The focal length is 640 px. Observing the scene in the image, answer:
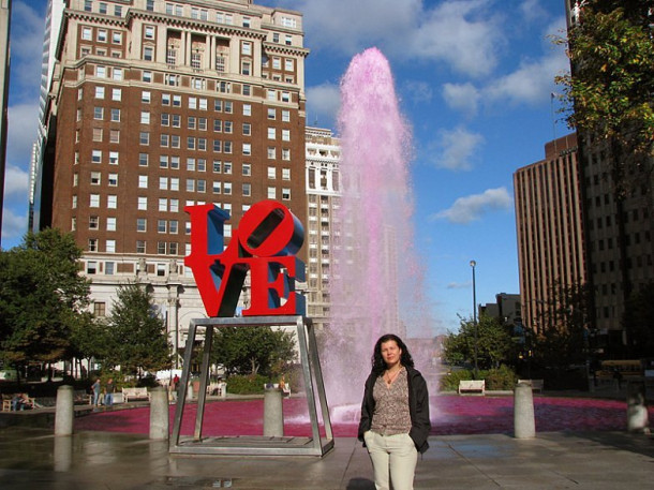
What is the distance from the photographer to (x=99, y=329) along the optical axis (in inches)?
2100

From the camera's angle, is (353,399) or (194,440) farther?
(353,399)

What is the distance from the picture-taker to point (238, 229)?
574 inches

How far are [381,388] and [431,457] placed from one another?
716 centimetres

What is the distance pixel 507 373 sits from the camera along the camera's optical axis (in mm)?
39906

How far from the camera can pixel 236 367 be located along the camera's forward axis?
58625mm

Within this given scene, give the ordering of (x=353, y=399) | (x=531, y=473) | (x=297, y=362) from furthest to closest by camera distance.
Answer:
1. (x=297, y=362)
2. (x=353, y=399)
3. (x=531, y=473)

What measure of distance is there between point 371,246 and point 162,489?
55.1ft

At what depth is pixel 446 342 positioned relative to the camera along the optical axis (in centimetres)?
5447

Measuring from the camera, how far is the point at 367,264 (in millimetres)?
26094

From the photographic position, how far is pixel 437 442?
16.0 m

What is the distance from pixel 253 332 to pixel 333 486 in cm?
4603

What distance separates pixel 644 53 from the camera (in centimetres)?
1362

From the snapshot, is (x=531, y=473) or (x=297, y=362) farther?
(x=297, y=362)

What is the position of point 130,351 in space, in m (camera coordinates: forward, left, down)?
(49.12, 15.20, 8.20)

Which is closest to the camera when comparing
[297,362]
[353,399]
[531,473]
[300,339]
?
[531,473]

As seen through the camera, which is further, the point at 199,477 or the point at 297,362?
the point at 297,362

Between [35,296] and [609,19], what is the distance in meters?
39.0

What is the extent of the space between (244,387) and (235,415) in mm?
16410

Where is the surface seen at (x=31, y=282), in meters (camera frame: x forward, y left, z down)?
(43.31, 20.12, 2.56)

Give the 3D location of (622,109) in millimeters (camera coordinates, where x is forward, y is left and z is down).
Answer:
(14195, -6593, -3015)

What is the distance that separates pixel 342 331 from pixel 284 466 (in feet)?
47.2

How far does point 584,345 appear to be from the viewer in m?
49.7
